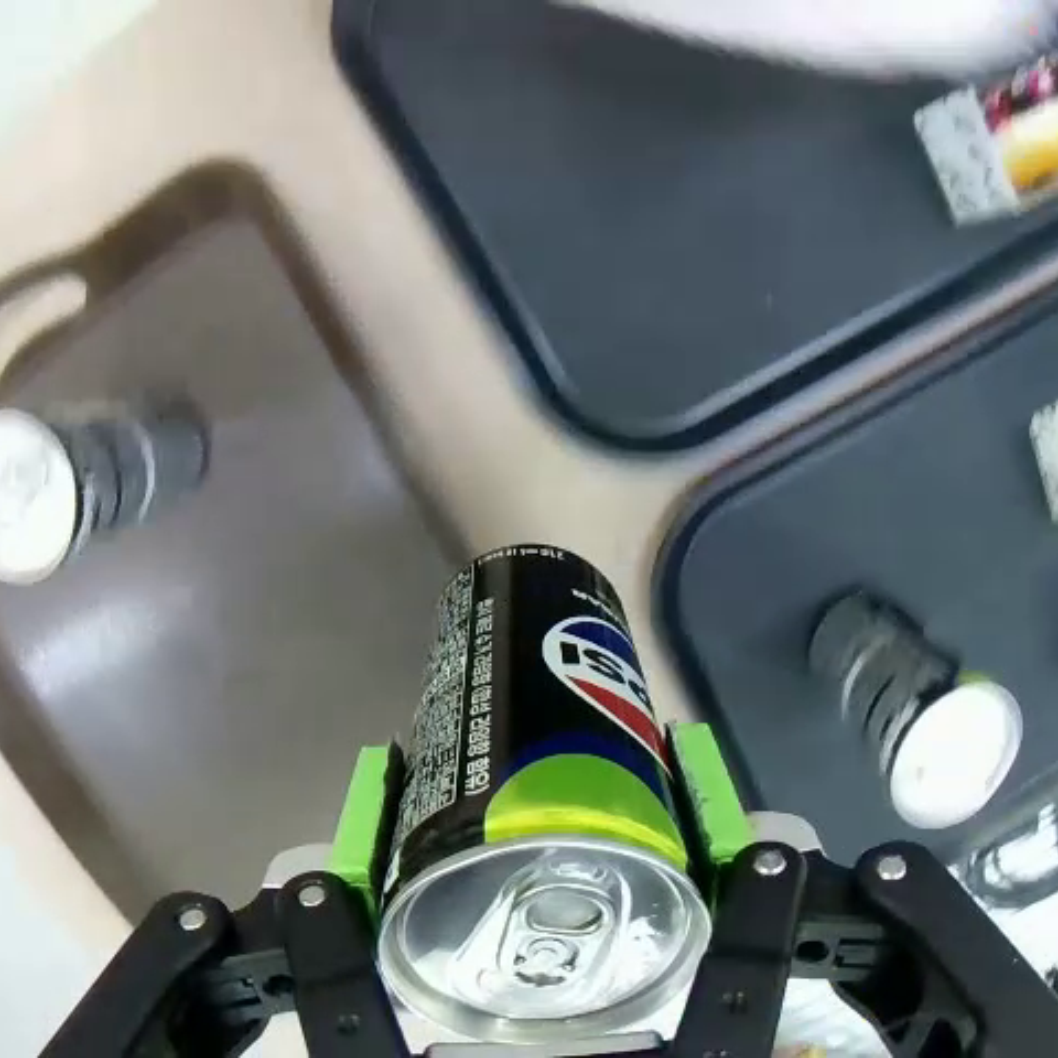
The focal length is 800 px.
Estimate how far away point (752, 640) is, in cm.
35.2
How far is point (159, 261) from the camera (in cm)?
32.4
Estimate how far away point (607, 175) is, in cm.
30.2
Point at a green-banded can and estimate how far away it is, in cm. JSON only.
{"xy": [541, 898], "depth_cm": 10.7}
